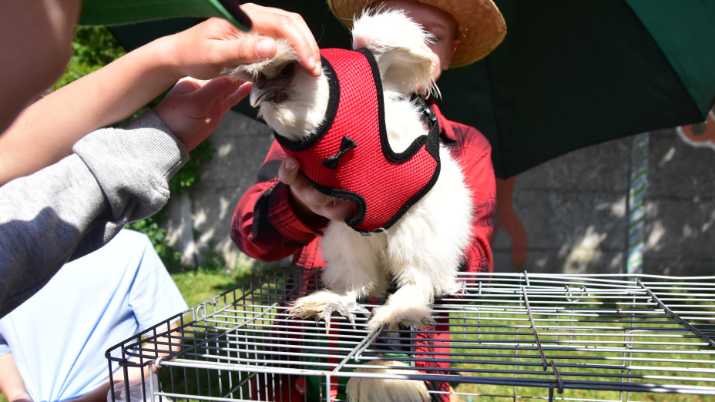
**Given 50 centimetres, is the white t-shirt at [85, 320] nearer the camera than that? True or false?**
False

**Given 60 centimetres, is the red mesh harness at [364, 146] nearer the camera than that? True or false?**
True

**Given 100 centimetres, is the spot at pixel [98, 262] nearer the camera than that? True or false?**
True

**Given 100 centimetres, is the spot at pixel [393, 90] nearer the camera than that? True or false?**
True

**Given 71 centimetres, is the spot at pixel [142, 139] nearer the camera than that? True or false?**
True

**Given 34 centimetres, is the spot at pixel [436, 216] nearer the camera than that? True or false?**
False

